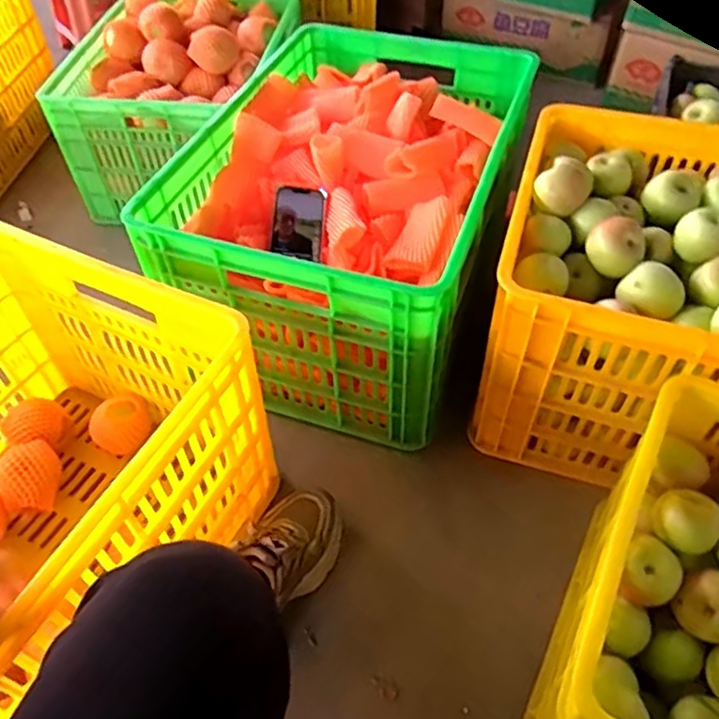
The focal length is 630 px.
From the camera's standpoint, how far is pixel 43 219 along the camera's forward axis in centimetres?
130.5

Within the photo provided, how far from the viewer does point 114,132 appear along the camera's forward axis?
1105 mm

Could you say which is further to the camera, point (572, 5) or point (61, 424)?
point (572, 5)

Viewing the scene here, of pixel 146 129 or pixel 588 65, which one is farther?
pixel 588 65

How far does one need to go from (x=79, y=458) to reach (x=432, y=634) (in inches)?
21.73

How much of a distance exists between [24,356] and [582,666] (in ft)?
2.661

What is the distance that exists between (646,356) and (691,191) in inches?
10.35

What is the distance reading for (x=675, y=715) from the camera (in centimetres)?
61.7

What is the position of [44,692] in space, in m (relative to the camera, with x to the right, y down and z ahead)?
(-0.174, 0.184, 0.349)

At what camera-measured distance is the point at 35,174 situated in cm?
137.1

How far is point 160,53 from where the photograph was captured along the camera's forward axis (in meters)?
1.150

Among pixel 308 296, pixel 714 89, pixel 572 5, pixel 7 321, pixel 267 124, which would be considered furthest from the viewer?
pixel 572 5

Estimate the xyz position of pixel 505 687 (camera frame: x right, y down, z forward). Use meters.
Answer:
(0.169, 0.379, 0.731)

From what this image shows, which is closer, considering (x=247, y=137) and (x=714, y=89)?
(x=247, y=137)

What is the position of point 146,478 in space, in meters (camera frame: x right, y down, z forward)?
(-0.193, 0.108, 0.575)

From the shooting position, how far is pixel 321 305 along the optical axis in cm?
77.7

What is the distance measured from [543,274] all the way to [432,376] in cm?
18.7

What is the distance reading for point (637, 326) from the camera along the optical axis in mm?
674

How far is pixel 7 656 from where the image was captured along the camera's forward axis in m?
0.492

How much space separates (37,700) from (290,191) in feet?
2.280

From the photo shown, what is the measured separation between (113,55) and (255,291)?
700 mm

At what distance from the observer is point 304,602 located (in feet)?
2.590

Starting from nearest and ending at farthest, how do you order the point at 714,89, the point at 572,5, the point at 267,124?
1. the point at 267,124
2. the point at 714,89
3. the point at 572,5
